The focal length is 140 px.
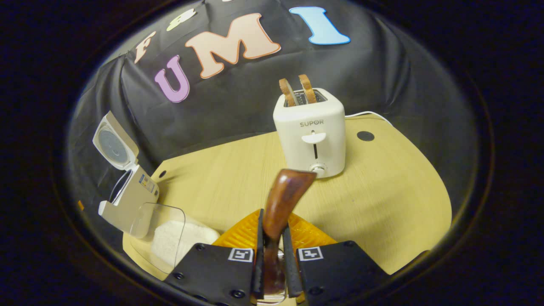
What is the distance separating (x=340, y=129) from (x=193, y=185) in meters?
0.431

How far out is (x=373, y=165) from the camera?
0.248 metres

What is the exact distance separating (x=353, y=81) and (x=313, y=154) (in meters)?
0.430

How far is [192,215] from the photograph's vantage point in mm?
276

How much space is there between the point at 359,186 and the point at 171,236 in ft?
1.476

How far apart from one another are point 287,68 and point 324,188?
484 millimetres

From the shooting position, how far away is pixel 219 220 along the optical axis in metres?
0.253

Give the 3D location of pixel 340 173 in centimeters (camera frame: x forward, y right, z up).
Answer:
(26.8, 15.0, -4.2)

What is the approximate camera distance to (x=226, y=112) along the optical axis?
576 mm

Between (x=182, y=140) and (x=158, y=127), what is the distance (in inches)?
8.96

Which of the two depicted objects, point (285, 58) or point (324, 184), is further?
point (285, 58)

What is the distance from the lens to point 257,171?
355mm

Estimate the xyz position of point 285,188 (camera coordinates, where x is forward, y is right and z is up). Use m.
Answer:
(0.088, 0.009, -0.024)

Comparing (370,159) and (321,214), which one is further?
(370,159)

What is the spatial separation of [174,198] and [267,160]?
344 mm

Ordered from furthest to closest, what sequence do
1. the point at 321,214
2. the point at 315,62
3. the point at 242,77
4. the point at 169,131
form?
the point at 169,131
the point at 242,77
the point at 315,62
the point at 321,214

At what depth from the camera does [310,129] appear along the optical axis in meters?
0.200

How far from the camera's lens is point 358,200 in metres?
0.202

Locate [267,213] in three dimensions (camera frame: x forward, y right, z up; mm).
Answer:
(97, -3, -50)

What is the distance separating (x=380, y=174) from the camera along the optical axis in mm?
223

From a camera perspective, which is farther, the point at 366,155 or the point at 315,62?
the point at 315,62

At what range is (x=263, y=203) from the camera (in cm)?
26.6

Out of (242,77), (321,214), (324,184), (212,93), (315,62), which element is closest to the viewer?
(321,214)
